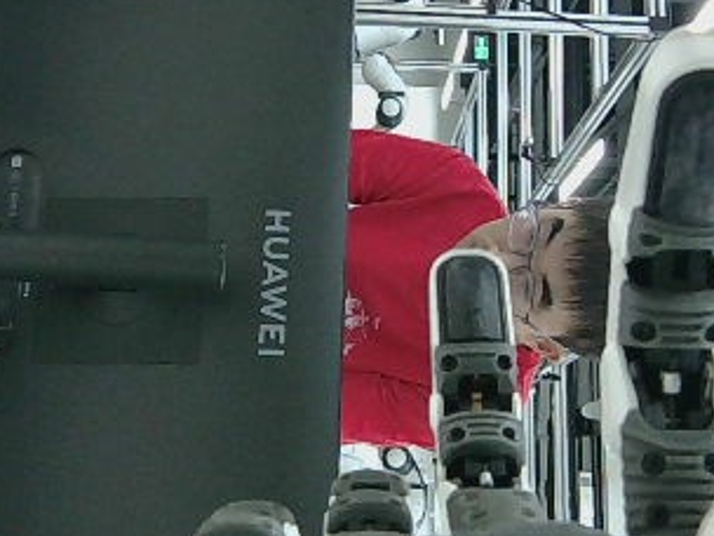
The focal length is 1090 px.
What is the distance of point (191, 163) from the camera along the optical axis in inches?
31.92

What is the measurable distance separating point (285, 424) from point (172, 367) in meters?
0.089

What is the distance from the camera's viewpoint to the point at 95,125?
826 mm

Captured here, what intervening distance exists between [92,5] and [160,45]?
0.220 ft

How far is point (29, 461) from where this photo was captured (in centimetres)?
77.1

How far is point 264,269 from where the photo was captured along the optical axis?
2.582 feet

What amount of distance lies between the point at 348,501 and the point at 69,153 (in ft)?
2.220

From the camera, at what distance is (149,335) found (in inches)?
30.73

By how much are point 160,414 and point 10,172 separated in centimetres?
21.8

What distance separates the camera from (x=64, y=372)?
2.562 feet

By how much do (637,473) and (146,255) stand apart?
57.9 cm

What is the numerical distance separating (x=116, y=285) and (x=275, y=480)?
0.563 feet

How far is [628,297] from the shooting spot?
0.173 meters

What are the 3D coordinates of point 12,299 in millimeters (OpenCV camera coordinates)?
(-248, 23, 798)

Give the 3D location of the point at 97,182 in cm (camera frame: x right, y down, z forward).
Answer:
(-19.1, -6.3, 81.3)

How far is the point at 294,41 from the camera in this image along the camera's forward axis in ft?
2.733

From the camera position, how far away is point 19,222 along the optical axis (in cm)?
80.7

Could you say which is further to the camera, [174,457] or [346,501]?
[174,457]

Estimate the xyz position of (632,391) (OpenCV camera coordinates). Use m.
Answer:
(0.044, 0.020, 0.173)
